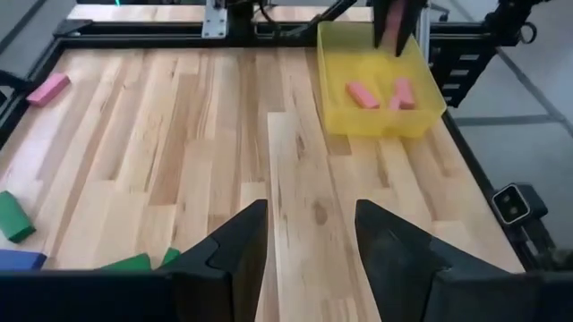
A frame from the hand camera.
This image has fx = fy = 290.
Moving the gripper 10 in ahead, are its fingertips carried past the blue block at 16,260?
Yes.

Would the green block at 16,227 remain out of reach after the fingertips travel 8 in straight toward it?
Yes.

In this photo, is the blue block at 16,260 on the left or the right side of the gripper?
Left.

